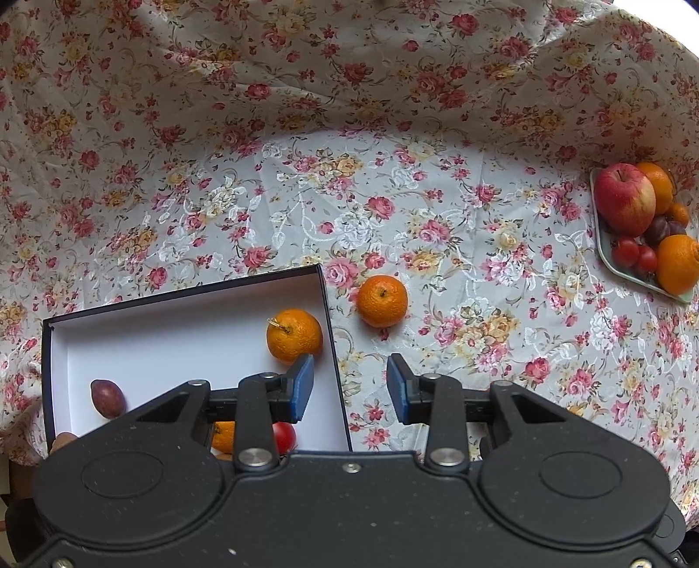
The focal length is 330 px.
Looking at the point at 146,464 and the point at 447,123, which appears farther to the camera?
the point at 447,123

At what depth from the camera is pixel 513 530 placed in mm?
38

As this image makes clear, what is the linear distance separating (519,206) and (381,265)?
16.2 cm

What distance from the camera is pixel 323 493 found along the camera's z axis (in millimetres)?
51

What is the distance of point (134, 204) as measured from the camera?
1.087 feet

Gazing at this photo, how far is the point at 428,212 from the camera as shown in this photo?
302mm

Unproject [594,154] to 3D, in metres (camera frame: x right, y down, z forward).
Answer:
(0.295, -0.159, 0.294)

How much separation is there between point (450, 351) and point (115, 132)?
1.416ft

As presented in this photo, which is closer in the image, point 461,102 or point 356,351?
point 356,351

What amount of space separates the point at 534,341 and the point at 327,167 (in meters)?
0.265

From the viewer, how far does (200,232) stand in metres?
0.311

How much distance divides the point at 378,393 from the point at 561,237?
241 millimetres

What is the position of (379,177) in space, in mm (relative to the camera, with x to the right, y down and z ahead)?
(27, -109, 318)

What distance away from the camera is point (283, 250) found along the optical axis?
296 mm

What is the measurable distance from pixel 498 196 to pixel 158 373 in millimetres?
376

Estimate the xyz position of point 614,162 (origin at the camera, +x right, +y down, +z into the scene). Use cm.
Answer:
(33.0, -15.4, 29.2)

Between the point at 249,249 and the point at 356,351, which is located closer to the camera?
the point at 356,351

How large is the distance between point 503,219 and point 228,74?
32.2cm

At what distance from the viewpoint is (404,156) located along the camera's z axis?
326 millimetres

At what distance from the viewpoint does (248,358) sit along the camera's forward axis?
25.9 centimetres

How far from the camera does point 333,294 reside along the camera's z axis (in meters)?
0.279

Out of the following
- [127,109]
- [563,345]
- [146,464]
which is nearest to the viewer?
[146,464]

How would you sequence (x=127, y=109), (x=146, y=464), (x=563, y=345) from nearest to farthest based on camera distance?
1. (x=146, y=464)
2. (x=563, y=345)
3. (x=127, y=109)
